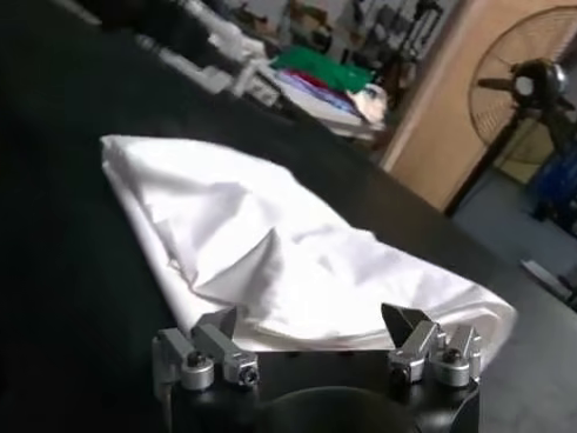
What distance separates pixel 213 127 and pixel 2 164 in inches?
11.07

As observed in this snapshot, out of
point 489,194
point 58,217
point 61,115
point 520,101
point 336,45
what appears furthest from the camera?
point 489,194

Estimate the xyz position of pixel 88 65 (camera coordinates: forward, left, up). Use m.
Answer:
(0.563, 0.290, 0.219)

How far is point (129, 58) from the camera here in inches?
26.21

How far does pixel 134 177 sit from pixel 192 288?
0.373ft

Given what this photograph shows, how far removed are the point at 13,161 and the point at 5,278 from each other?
136mm

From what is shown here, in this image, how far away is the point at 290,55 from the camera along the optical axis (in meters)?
1.180

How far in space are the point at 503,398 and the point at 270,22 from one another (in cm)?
424.4

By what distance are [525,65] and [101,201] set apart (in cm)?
134.8

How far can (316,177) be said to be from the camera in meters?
0.555

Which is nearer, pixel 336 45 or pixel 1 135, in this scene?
pixel 1 135

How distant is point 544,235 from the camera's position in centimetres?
442.2

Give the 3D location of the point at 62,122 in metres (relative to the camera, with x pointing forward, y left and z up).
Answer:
(0.400, 0.233, 0.096)

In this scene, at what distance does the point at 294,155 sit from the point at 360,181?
0.113 meters

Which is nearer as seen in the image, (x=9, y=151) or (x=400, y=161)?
(x=9, y=151)

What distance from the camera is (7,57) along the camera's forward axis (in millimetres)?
478

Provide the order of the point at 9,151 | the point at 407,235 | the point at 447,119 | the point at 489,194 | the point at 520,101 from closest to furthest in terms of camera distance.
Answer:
the point at 9,151 < the point at 407,235 < the point at 520,101 < the point at 447,119 < the point at 489,194

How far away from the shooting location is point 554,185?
5.990 meters

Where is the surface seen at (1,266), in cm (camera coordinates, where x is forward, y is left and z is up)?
(23.1, 17.2, -3.0)

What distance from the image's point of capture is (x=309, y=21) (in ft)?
12.645

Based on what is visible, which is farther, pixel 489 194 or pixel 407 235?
pixel 489 194

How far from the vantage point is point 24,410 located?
0.573 feet

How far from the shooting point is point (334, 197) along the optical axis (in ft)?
1.700
